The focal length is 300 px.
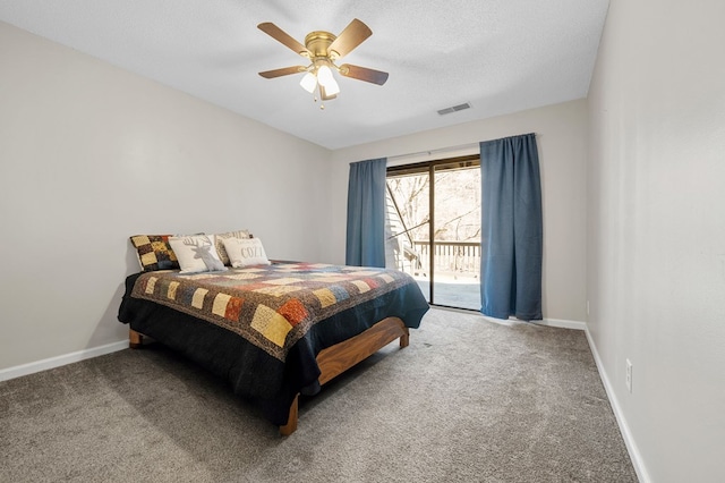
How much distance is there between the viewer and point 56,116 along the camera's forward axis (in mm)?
2281

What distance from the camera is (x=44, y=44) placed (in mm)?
2229

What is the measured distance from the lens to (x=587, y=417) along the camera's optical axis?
5.31 ft

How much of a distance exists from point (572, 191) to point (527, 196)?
16.5 inches

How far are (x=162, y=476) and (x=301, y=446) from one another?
0.57 meters

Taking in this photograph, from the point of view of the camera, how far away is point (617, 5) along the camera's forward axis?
1.67 metres

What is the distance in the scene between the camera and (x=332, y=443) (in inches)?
56.7

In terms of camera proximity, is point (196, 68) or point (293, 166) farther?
point (293, 166)

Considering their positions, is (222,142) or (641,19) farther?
(222,142)

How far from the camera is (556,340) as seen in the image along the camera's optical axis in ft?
9.09

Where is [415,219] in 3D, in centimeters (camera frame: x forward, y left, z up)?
(505, -89, 37)

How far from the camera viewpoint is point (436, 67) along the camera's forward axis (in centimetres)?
257

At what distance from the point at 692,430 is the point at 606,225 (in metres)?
1.44

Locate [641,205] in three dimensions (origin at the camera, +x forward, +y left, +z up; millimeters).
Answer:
(1235, -1152, 147)

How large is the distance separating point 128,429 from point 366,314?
142 cm

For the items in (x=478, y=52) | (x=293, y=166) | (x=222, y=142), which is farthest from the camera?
(x=293, y=166)

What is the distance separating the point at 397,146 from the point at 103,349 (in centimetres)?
395

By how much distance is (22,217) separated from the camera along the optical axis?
6.98 ft

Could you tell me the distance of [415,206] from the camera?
199 inches

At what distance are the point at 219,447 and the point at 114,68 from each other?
3.09 metres

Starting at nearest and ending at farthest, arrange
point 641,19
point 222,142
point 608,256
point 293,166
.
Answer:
1. point 641,19
2. point 608,256
3. point 222,142
4. point 293,166

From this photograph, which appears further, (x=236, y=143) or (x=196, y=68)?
(x=236, y=143)

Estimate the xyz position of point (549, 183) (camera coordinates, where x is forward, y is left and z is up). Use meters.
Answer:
(3.27, -2.05, 0.64)
